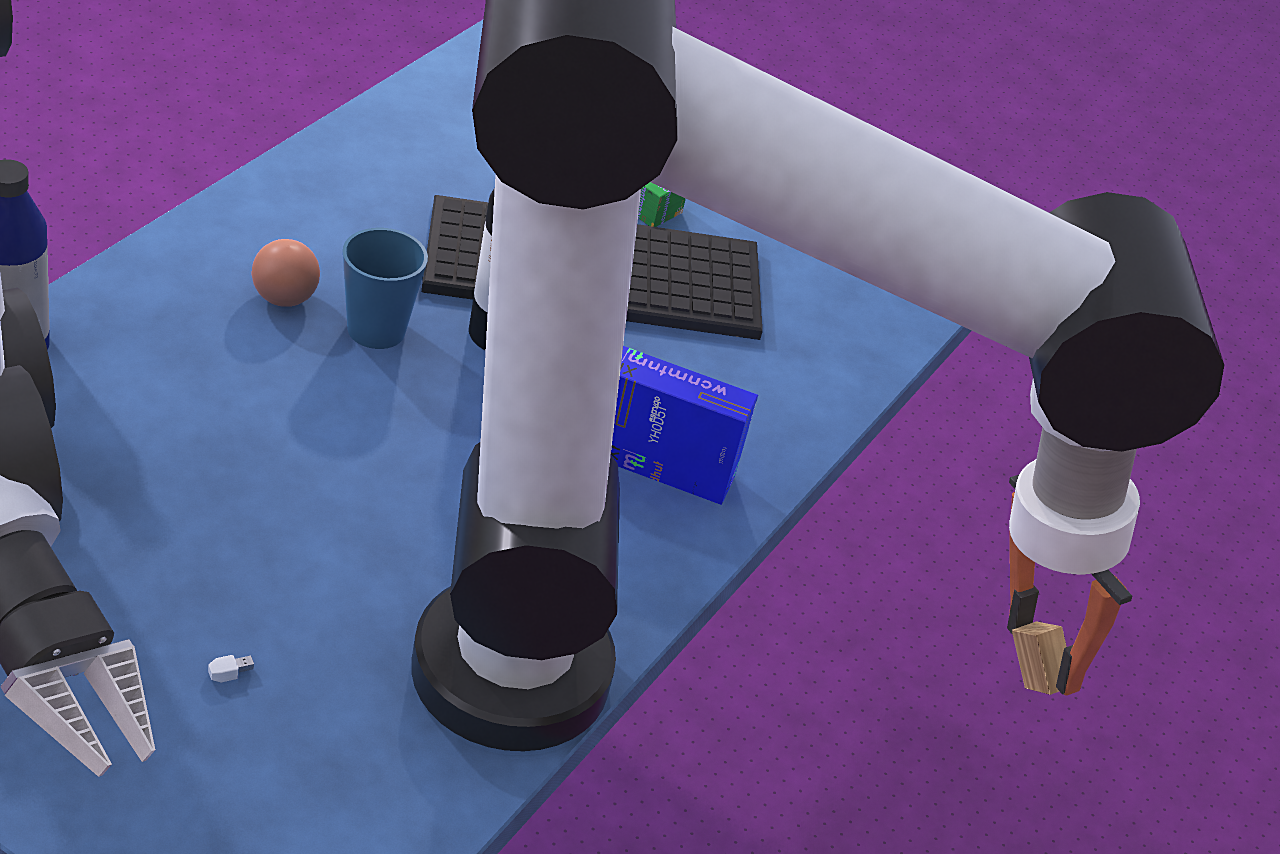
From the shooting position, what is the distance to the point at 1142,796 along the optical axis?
233.6 centimetres

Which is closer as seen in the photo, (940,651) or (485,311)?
(485,311)

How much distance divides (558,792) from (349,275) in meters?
0.766

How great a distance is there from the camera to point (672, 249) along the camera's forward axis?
1.843 m

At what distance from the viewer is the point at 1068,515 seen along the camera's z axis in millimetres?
1317

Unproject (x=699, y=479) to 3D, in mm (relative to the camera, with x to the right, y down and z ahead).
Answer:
(48, 42, 1621)

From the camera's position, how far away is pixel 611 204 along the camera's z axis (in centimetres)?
113.9

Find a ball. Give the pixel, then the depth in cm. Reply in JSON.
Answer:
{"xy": [285, 272], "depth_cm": 167.6}

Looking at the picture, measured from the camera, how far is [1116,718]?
241.9 cm

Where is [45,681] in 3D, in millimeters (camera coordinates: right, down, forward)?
(-353, 151, 1202)

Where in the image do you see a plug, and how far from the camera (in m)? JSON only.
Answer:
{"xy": [229, 667], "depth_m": 1.406}

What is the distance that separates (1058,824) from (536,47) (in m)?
1.493

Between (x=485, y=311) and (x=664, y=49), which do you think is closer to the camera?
(x=664, y=49)

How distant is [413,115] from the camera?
6.419 feet

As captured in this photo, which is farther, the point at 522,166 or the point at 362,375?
the point at 362,375

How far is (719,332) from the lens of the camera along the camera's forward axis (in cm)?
178.7

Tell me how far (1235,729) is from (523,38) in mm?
1693

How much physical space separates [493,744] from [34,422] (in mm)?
385

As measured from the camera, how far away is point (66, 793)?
1.320 m
